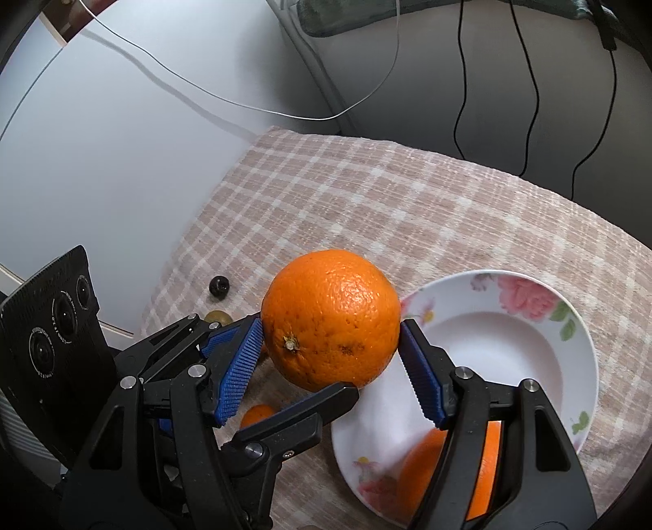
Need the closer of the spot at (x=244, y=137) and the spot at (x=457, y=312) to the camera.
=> The spot at (x=457, y=312)
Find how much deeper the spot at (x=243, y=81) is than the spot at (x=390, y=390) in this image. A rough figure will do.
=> Around 181 millimeters
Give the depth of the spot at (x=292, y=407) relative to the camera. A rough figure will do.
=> Around 83 millimeters
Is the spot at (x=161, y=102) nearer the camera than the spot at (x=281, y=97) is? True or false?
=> True
